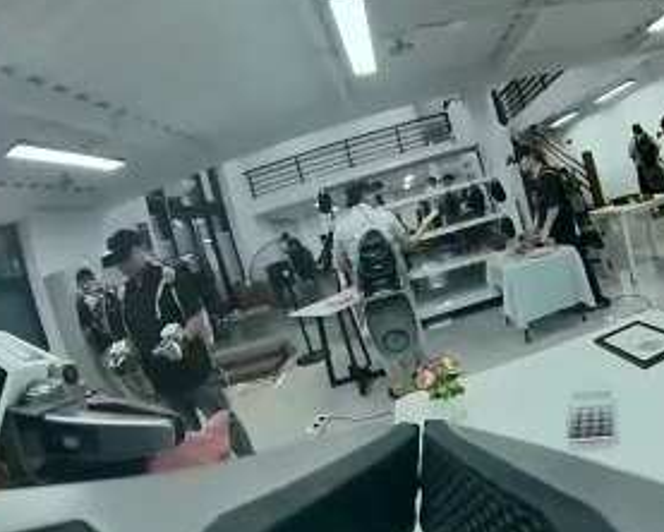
(1) Hey, which is nearer the camera, the calculator at <590, 420> or the surface at <423, 82>?
Solution: The calculator at <590, 420>.
(2) From the camera's point of view, is the surface at <480, 94> or the surface at <262, 73> farther away?
Solution: The surface at <480, 94>.
(3) Which is further into the scene, the surface at <634, 334> or the surface at <564, 195>?
Solution: The surface at <564, 195>.
